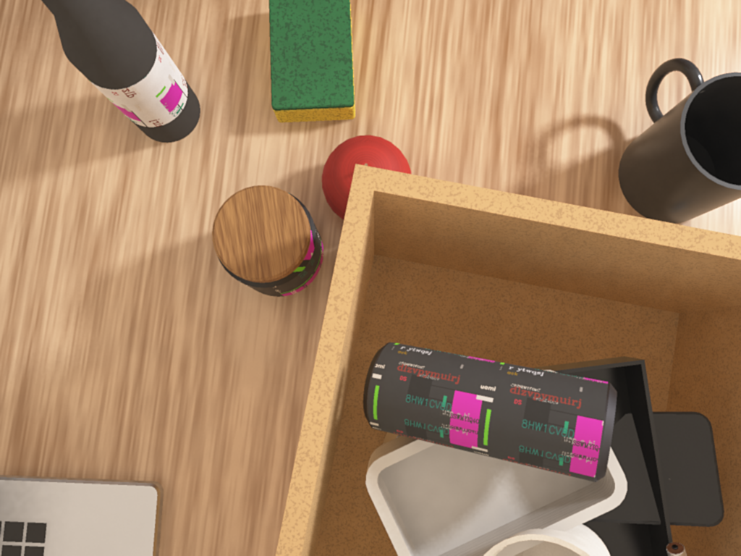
A string stretched from the spot at pixel x=147, y=80 to the jar located at x=268, y=240 would measure 15.1 centimeters.
Comparing the spot at pixel x=37, y=375 and the mug located at x=667, y=158, the smaller distance from the camera belongs to the mug located at x=667, y=158.
The can located at x=493, y=409 sits 32.4 centimeters from the camera.
